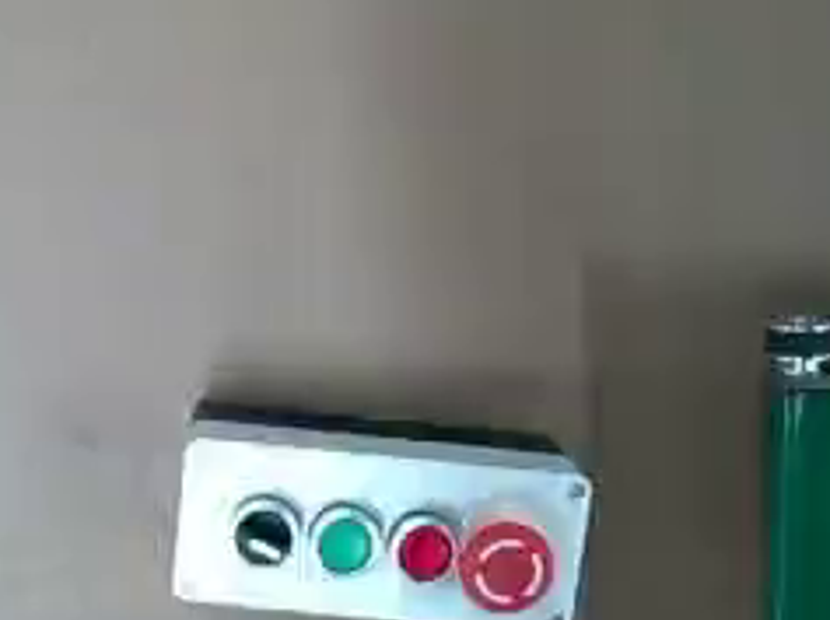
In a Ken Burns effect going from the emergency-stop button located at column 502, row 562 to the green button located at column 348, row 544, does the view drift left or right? left
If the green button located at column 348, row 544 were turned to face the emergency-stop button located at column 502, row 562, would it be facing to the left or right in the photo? right
